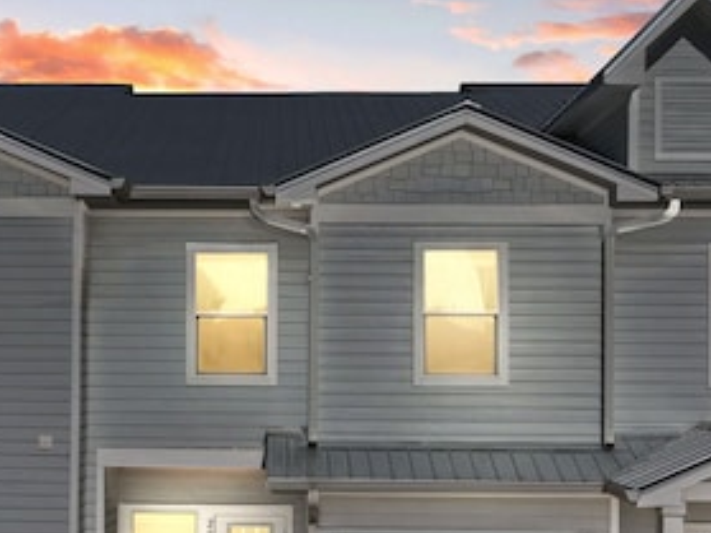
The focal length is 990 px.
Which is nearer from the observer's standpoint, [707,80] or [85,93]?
[707,80]

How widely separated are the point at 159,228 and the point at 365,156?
2968 millimetres

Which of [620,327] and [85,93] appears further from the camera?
[85,93]

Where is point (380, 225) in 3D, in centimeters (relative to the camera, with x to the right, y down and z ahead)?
(30, -51, 1323)

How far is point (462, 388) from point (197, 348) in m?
3.59

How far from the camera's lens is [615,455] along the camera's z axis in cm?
1301

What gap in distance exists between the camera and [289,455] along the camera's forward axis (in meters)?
12.6

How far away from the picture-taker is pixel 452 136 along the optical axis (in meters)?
13.4

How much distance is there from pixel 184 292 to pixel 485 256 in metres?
4.03

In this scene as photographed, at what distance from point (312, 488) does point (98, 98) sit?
953 centimetres

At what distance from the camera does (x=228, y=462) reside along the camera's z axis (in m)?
13.1

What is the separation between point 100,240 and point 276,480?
166 inches

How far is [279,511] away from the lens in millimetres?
14215

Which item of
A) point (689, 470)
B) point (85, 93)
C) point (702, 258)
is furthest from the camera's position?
point (85, 93)

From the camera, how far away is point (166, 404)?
1319cm

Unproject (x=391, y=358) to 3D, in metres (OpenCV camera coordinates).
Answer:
(0.44, 1.21, 13.09)

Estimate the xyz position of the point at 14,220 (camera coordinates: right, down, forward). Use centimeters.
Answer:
(-453, -62, 1286)

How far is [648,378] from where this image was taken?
45.5ft

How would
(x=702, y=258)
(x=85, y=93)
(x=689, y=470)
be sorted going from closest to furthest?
(x=689, y=470)
(x=702, y=258)
(x=85, y=93)

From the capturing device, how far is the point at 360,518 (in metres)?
12.4

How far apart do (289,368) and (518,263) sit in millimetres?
3295

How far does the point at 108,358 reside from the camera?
13205mm

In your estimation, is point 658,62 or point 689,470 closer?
point 689,470
